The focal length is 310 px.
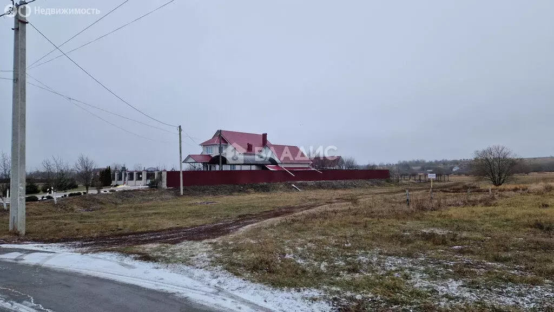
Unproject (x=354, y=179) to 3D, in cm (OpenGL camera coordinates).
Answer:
(1273, -386, -5053)

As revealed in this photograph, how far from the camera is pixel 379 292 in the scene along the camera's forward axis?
4855 millimetres

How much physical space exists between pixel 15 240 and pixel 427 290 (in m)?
11.4

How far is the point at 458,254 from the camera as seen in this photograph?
7.20m

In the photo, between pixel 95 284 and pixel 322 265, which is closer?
pixel 95 284

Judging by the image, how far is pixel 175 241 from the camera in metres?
9.20

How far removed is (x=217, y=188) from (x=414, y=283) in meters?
28.5

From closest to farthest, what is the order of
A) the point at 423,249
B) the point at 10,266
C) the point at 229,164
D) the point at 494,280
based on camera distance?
the point at 494,280 → the point at 10,266 → the point at 423,249 → the point at 229,164

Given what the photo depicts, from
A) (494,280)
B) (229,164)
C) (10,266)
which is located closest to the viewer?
(494,280)

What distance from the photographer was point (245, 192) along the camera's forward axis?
34.1m

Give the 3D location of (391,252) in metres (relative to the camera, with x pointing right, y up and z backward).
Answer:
(2.74, -2.31, -7.38)

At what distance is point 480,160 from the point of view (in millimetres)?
38875

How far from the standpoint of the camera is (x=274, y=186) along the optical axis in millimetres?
37594

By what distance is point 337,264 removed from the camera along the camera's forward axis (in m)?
6.48

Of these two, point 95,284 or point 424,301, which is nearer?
point 424,301

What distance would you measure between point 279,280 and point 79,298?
124 inches

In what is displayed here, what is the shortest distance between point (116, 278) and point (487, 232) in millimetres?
10272

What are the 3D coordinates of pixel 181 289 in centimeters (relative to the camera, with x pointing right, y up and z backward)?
(-158, -221, -511)

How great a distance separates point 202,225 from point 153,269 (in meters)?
6.63

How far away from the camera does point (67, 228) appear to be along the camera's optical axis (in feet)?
38.6

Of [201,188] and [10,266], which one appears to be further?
[201,188]

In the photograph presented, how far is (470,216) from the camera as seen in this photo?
1266 cm

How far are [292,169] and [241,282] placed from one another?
44438 millimetres
